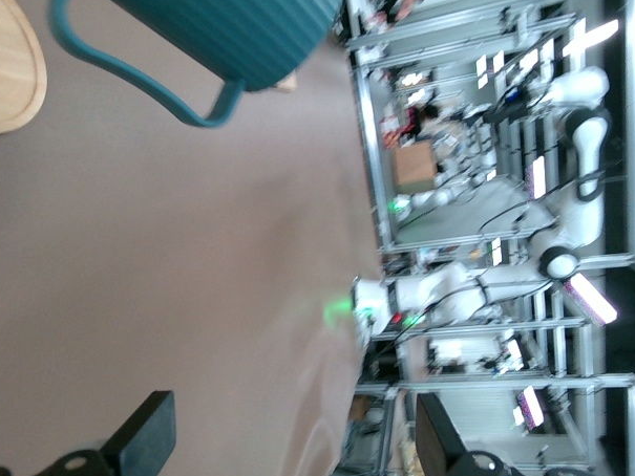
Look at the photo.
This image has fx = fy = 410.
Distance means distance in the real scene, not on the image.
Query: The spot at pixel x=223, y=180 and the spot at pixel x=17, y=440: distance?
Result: 424 millimetres.
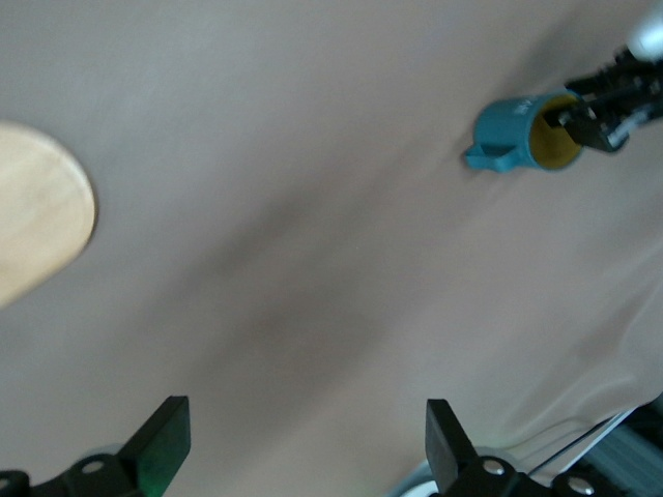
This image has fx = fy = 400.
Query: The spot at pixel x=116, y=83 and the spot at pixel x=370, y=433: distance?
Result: 522 millimetres.
